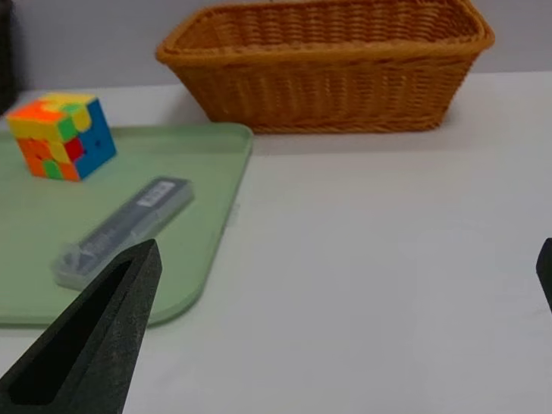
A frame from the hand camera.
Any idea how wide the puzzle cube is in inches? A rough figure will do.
My estimate is 3 in.

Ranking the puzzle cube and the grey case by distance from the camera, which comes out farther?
The puzzle cube is further.

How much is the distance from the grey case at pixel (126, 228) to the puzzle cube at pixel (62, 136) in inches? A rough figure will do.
That's roughly 5 in.

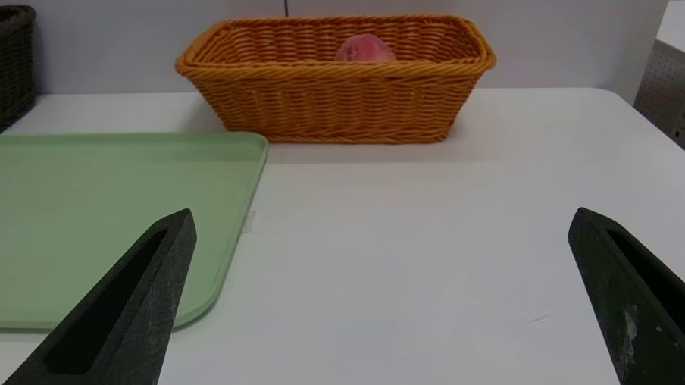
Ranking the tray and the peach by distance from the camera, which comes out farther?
The peach is further.

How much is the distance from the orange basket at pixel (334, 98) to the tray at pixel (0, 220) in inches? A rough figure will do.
That's roughly 12 in.

